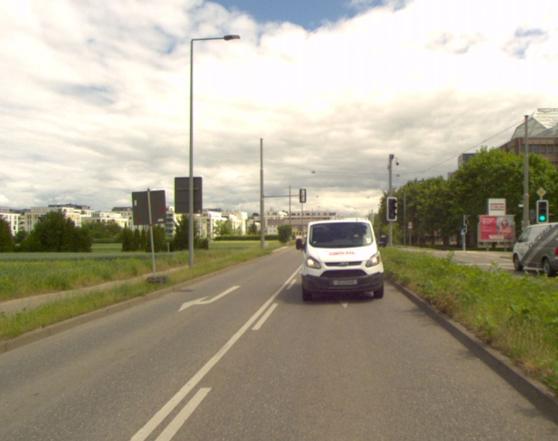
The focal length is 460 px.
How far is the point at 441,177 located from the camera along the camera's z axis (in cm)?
6962

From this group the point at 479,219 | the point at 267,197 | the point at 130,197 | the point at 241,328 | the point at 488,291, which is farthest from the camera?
the point at 479,219

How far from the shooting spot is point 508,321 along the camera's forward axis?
5224 mm

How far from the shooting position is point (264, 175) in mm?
44409

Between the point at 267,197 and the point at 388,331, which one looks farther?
the point at 267,197

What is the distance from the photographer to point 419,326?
26.4 ft

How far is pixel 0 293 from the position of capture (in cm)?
1898

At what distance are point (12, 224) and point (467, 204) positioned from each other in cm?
5962

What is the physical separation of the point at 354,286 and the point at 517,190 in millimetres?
53444

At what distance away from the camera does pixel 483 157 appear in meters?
60.6

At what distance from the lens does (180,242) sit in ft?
188

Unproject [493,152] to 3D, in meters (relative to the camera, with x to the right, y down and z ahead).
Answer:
(30.66, -9.66, 61.72)

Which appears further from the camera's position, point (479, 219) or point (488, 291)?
point (479, 219)

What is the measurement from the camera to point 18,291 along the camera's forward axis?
19.9 meters

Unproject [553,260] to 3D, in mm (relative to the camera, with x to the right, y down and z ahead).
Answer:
(9277, 1309, 14235)

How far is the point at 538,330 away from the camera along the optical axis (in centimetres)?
519

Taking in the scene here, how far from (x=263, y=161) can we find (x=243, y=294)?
105 feet

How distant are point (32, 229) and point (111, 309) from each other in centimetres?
5666

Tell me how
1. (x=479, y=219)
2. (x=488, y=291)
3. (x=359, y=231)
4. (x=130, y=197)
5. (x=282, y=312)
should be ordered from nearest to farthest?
1. (x=488, y=291)
2. (x=282, y=312)
3. (x=130, y=197)
4. (x=359, y=231)
5. (x=479, y=219)

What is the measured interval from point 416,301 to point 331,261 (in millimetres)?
2223

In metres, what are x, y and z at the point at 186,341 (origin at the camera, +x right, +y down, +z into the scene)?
(-1.47, 2.01, 7.80)

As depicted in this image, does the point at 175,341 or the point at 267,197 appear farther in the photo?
the point at 267,197

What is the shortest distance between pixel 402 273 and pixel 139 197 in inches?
324
